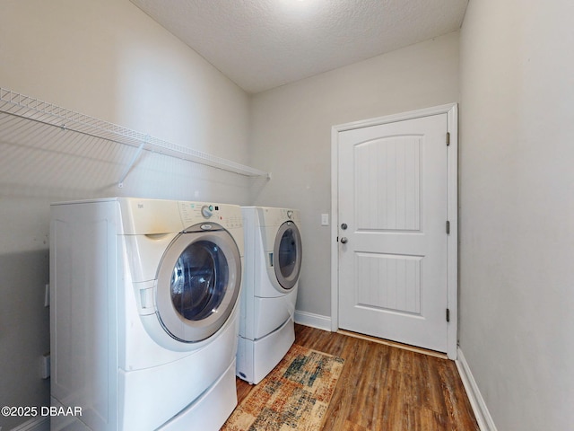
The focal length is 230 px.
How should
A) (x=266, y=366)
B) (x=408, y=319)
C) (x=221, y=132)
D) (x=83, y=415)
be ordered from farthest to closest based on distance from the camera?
(x=221, y=132) > (x=408, y=319) > (x=266, y=366) > (x=83, y=415)

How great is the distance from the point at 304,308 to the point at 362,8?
2492mm

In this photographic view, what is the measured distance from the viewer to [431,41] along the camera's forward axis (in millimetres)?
1822

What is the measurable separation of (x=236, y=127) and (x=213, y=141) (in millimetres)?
409

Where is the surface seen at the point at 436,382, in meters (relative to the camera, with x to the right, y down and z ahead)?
(0.97, 1.08, 1.48)

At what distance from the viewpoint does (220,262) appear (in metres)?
1.20

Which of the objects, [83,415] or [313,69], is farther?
[313,69]

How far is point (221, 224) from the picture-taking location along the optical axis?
3.75ft

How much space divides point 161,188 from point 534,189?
2.02 meters

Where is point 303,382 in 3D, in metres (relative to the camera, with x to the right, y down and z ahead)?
(0.11, 1.09, 1.50)

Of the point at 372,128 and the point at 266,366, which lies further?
the point at 372,128

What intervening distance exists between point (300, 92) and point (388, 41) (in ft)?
2.85

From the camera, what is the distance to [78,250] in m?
0.94

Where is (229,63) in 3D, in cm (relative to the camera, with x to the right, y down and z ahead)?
(-54, -141, 213)

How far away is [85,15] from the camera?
50.7 inches

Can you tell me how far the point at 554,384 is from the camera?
2.12 ft

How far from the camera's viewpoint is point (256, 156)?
2609 mm

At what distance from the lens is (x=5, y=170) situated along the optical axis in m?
1.02

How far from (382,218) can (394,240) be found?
205 mm

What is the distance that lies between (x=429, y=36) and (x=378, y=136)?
2.66ft

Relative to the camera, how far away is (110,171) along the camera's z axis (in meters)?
1.41

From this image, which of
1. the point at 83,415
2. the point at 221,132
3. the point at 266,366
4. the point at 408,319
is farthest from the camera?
the point at 221,132

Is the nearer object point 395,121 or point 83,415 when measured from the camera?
point 83,415
